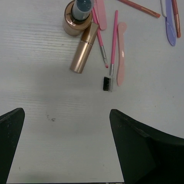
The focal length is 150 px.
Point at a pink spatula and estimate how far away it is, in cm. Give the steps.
Pixel: (121, 53)
Opposite edges: (120, 84), (121, 22)
Size in the image = sqrt((121 - 120)^2 + (84 - 22)^2) = 62 px
Real size ≈ 10.4 cm
Depth = focal length * real size / size in the image = 150 * 10.4 / 62 = 25.2 cm
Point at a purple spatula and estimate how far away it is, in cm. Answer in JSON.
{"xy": [170, 23], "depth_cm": 25.1}
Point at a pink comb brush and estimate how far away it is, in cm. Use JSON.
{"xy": [112, 49], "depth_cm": 25.0}
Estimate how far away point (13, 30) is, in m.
0.227
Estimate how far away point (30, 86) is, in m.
0.249
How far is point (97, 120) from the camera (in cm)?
27.6
